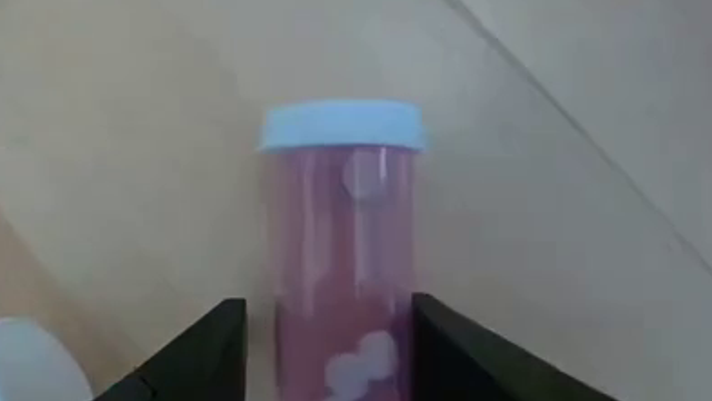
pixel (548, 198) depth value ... 0.106 meters
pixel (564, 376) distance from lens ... 0.076 meters
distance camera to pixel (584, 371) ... 0.104 meters
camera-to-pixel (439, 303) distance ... 0.103 meters
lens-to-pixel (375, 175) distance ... 0.094 meters
